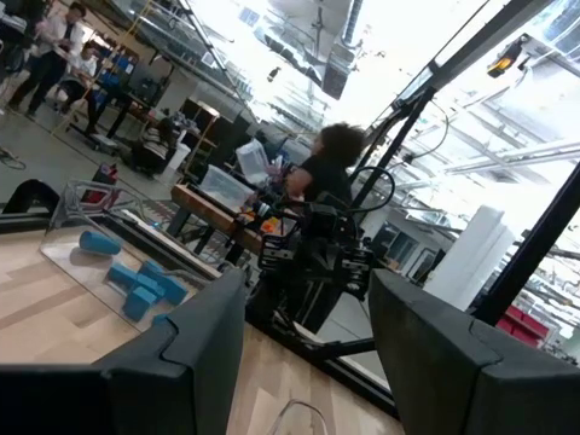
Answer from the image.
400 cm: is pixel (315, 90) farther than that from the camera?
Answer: yes
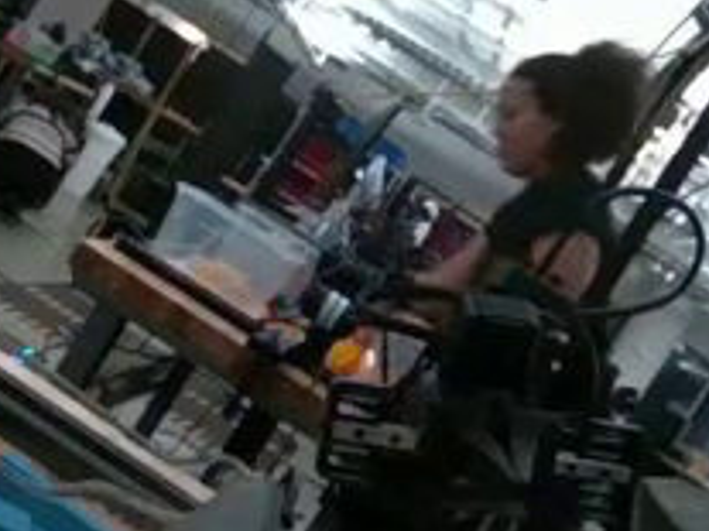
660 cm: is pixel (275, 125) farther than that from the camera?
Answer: no
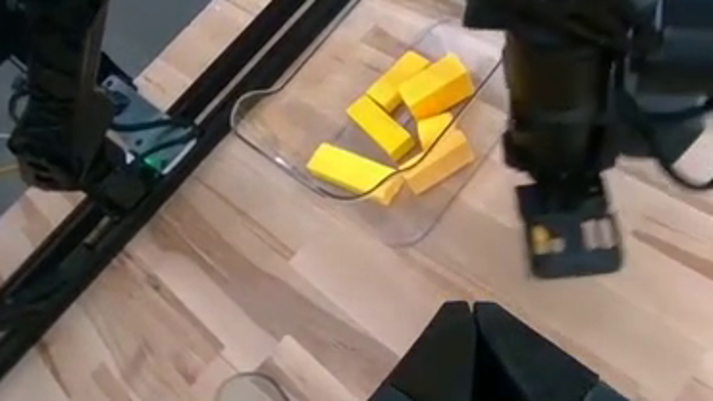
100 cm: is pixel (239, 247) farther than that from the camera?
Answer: no
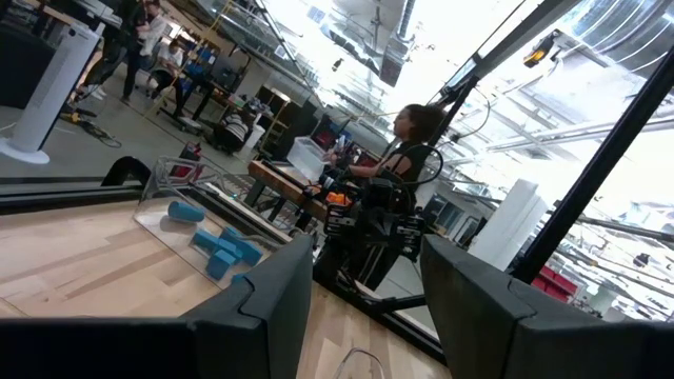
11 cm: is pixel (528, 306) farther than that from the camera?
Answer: no
